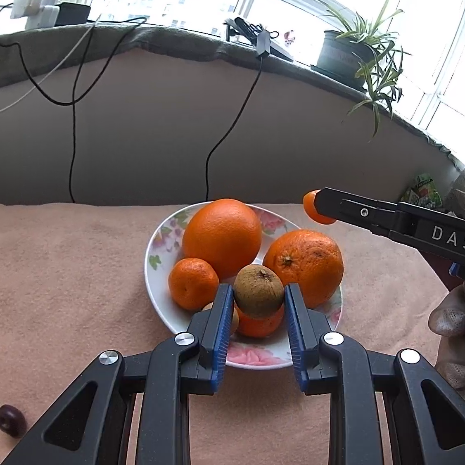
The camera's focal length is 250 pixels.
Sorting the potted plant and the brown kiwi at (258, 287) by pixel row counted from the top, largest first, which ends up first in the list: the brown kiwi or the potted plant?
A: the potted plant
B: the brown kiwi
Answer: B
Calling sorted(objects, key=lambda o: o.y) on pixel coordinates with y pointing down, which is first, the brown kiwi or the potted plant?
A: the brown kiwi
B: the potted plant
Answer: B
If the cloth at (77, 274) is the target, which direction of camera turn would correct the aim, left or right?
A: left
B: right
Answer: A
